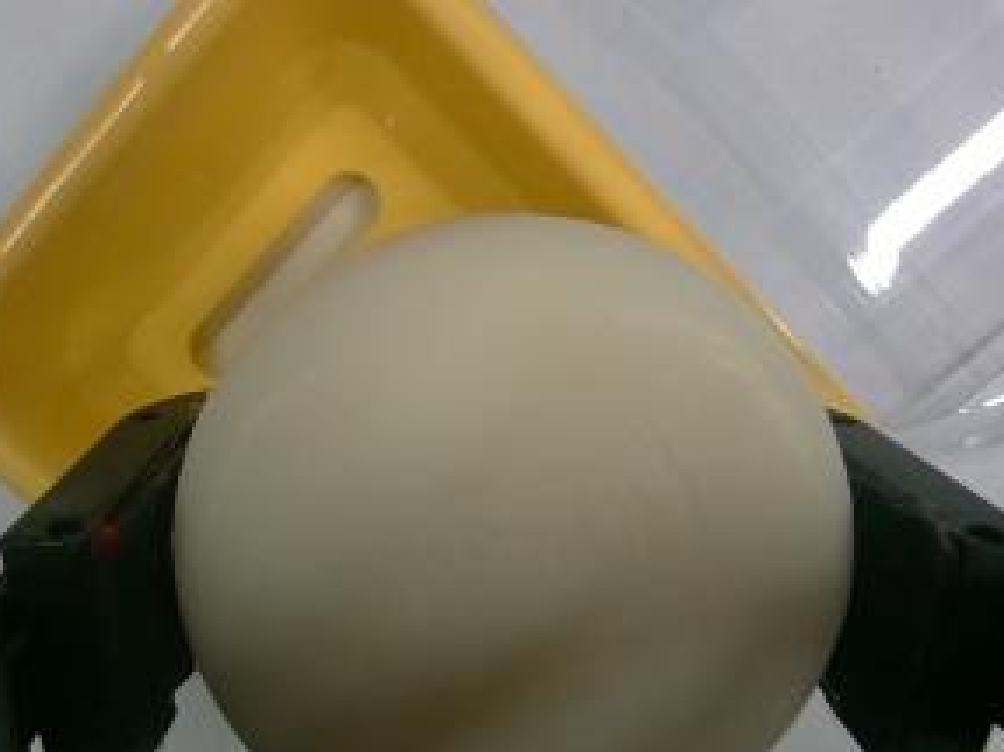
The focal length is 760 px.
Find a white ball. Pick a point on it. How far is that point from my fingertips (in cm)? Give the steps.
Where the fingertips would meet: at (477, 470), depth ≈ 11.4 cm
White ball: at (512, 508), depth ≈ 6.7 cm
Ahead = object depth − fingertip depth = 6.7 − 11.4 = -4.7 cm
Right of the fingertips ≈ -0.1 cm
Down from the fingertips ≈ 0.0 cm
Total distance = √(ahead² + right² + down²) = √((-4.7)² + (-0.1)² + 0.0²) = 4.7 cm
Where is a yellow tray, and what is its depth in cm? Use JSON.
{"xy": [274, 96], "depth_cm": 11.3}
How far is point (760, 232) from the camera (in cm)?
13.2
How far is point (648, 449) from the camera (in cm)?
6.7
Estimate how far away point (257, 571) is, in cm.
7.1
